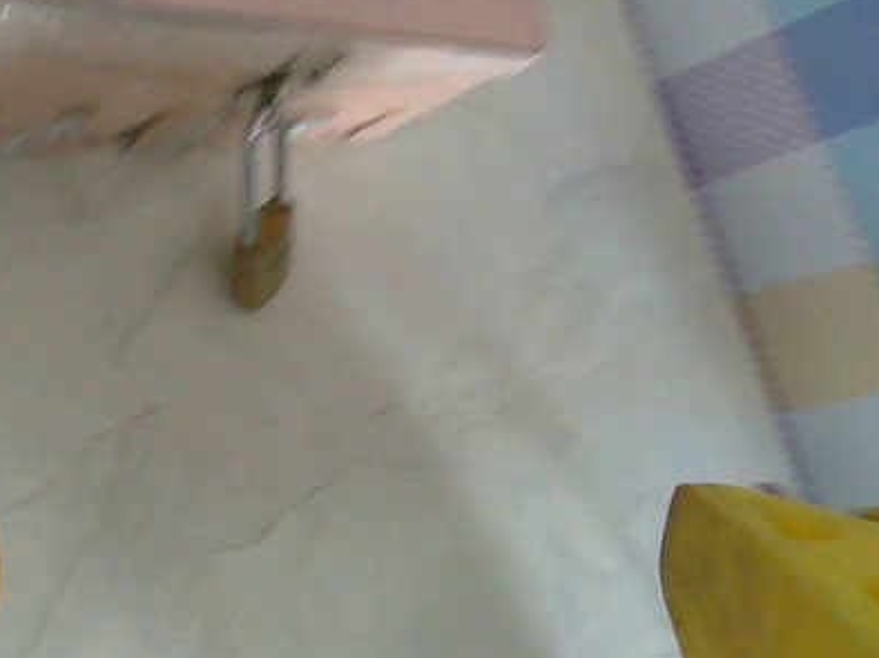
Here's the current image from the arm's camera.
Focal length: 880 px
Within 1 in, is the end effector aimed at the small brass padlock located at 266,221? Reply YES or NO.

NO.

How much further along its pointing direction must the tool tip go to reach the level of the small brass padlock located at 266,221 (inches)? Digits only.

7.1

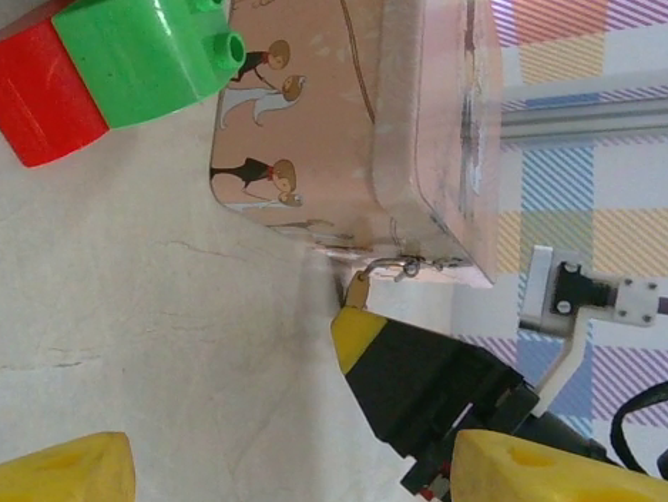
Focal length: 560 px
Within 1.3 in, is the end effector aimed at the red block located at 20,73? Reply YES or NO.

NO.

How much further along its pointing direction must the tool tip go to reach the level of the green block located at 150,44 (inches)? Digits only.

3.1

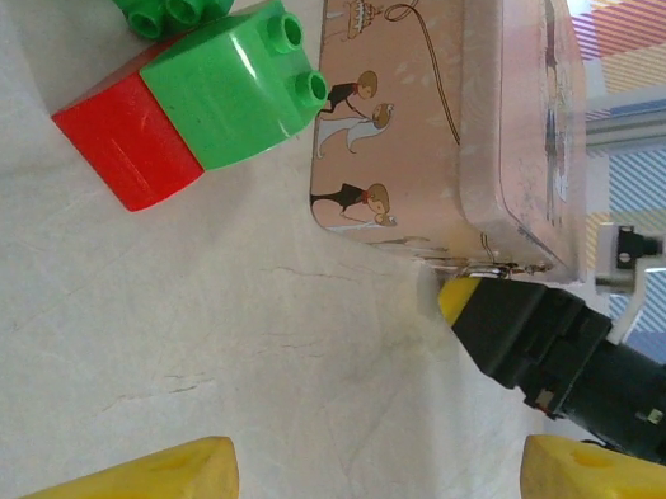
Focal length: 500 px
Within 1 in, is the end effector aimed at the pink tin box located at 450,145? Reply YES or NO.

NO.

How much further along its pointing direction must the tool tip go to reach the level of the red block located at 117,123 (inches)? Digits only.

2.6

